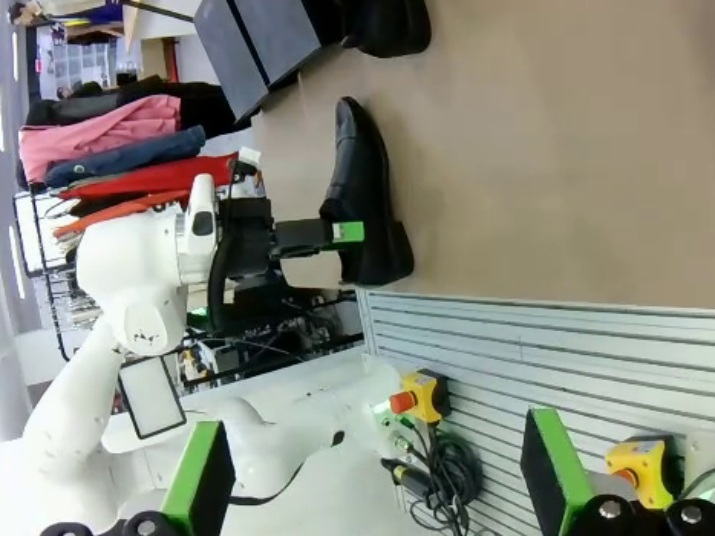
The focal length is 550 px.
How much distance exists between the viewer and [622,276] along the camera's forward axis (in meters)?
0.454

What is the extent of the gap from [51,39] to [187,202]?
14.494ft

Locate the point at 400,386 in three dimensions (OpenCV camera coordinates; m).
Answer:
(0.086, 0.240, 1.106)

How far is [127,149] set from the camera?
78.27 inches

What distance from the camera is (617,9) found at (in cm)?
38.6

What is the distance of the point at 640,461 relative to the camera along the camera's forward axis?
55.7 centimetres

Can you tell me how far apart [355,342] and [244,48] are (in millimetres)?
2389

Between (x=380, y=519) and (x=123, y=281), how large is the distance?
3.201 feet

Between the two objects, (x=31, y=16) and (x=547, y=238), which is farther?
(x=31, y=16)

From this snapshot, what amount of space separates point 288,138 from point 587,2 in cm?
72.4

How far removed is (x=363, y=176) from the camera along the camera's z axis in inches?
29.00

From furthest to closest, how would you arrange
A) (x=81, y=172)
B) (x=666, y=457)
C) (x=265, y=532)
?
(x=81, y=172) > (x=265, y=532) > (x=666, y=457)

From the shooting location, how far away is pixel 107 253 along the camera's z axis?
1.939 ft

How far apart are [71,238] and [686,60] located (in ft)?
6.744

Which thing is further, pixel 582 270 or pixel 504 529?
pixel 504 529

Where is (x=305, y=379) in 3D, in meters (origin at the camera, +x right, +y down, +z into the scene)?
(-0.135, 0.287, 1.419)

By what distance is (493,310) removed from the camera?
0.841 meters

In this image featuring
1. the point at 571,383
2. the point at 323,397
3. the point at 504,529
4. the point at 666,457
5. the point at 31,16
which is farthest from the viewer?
the point at 31,16

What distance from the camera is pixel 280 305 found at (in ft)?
10.884

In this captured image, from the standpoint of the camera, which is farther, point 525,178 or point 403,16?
point 403,16

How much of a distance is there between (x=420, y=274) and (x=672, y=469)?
41.9 cm

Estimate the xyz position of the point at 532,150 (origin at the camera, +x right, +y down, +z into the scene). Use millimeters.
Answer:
(170, -114, 517)

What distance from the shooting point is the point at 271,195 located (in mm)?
1211
